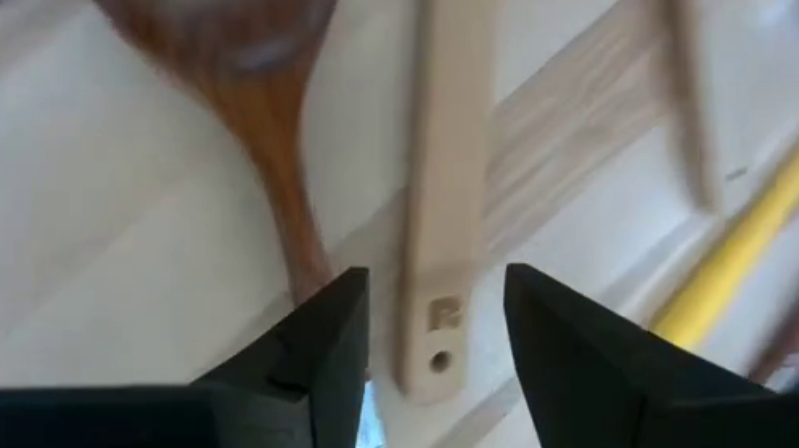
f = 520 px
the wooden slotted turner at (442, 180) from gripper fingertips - 5.4 cm.
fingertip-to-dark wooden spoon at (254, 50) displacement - 4.2 cm to the left, then 4.7 cm up, then 2.6 cm forward.
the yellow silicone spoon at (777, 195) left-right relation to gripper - Right.
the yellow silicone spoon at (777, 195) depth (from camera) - 19.9 cm.
